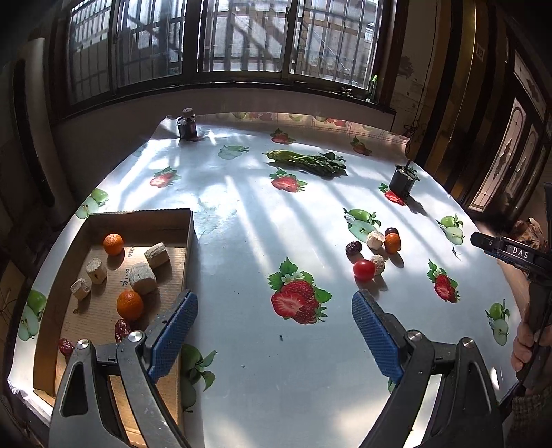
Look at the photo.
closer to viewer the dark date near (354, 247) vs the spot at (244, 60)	The dark date near (354, 247).
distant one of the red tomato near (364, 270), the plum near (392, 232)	The plum.
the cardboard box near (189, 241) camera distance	26.0 centimetres.
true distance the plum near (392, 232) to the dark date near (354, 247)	9.3 centimetres.
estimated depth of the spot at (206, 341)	19.8 centimetres.
